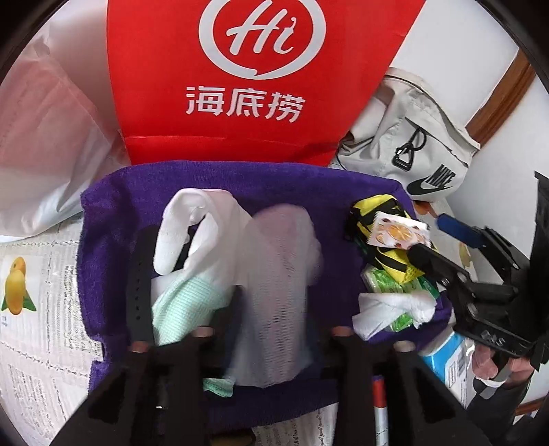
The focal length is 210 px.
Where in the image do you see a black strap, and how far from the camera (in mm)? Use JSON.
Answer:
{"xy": [139, 285], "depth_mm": 113}

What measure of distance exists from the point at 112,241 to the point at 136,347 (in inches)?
3.61

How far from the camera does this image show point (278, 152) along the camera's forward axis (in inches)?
7.72

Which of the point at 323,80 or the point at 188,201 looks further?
the point at 323,80

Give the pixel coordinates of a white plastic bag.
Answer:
[45,137]

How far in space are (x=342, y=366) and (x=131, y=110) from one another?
8.53 inches

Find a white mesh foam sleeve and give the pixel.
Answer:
[278,292]

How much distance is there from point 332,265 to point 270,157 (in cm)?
12.4

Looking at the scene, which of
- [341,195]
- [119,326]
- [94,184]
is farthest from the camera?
[341,195]

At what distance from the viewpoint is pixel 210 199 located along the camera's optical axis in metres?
0.108

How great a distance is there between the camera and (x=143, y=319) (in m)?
0.102

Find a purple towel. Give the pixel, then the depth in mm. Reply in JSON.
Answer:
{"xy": [113, 213], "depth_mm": 126}

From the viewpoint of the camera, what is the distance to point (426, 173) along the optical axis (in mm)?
235

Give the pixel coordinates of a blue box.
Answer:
(450, 360)

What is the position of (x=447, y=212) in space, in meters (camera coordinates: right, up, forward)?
(0.417, 0.062, 0.366)

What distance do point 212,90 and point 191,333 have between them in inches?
6.27

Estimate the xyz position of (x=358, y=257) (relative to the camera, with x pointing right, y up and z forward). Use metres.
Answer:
(0.094, -0.021, 0.214)

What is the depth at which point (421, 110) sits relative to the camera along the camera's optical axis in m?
0.173

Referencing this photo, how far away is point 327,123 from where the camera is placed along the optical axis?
17.2 centimetres

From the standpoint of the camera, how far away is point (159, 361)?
6.6 centimetres

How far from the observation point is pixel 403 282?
16.2cm

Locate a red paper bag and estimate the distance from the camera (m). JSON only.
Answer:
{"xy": [261, 86], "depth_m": 0.129}

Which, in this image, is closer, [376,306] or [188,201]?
[188,201]
